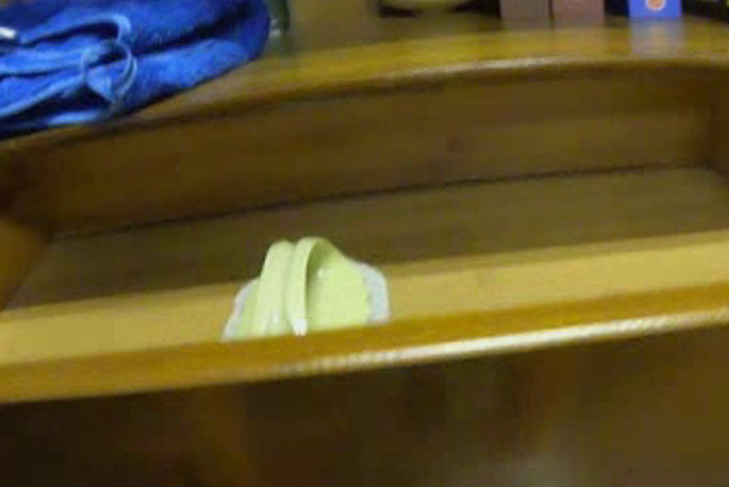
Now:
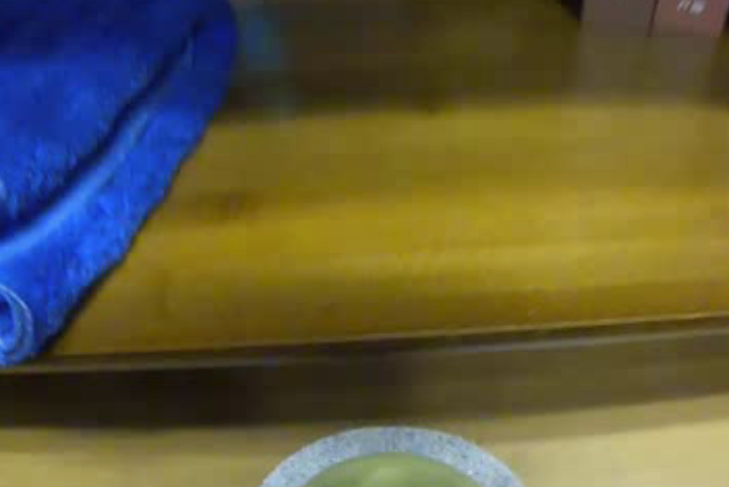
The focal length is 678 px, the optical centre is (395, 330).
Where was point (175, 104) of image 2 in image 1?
[231, 40]
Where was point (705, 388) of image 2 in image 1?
[639, 232]
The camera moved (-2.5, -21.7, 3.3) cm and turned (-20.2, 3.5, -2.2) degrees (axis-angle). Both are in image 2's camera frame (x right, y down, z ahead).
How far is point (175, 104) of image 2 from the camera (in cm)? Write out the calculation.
Same point in image 1: (231, 40)
Lens distortion: too large to triangulate
Estimated depth ≈ 23.4 cm
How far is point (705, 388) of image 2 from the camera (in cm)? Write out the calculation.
Same point in image 1: (639, 232)
Lens distortion: too large to triangulate
Estimated depth ≈ 30.1 cm
